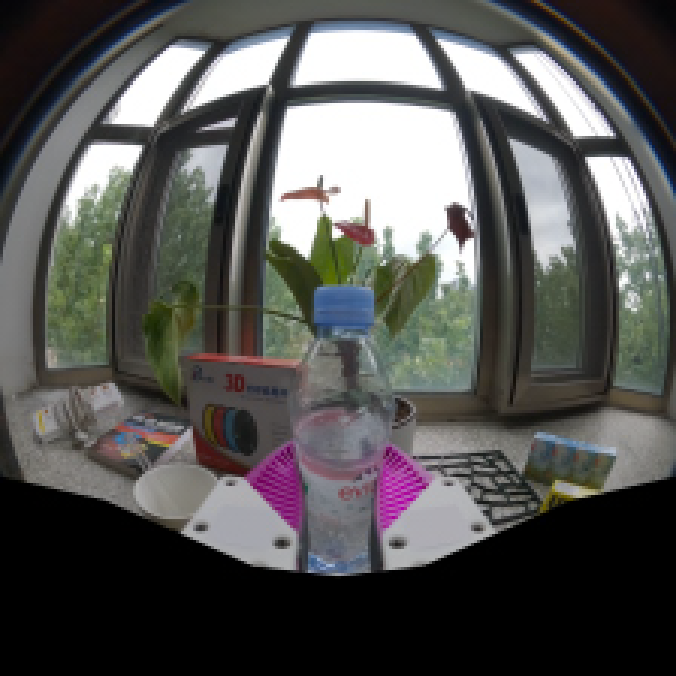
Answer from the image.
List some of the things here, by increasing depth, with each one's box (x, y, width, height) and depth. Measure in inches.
white power strip: [181, 477, 314, 93], 2.7 in
white bowl: [133, 462, 84, 69], 7.3 in
black lattice trivet: [413, 450, 127, 75], 12.8 in
potted plant: [142, 178, 332, 275], 14.6 in
3D filament box: [187, 353, 112, 121], 15.3 in

